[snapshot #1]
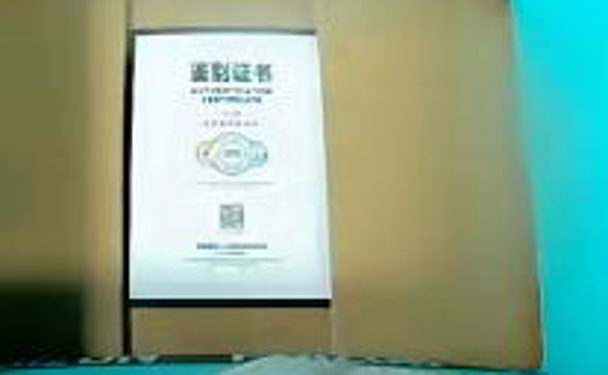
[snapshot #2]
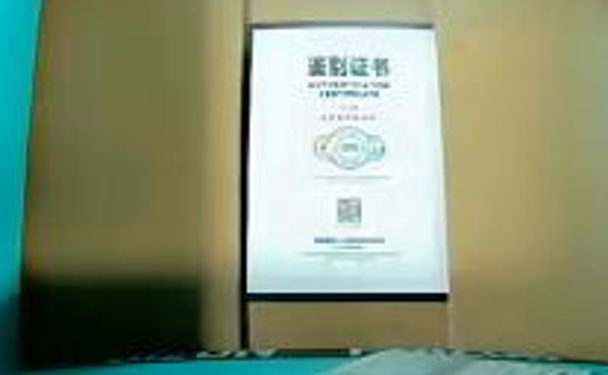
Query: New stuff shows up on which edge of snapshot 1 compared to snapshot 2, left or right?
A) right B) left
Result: A)
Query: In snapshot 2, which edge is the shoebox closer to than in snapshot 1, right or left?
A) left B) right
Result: B)
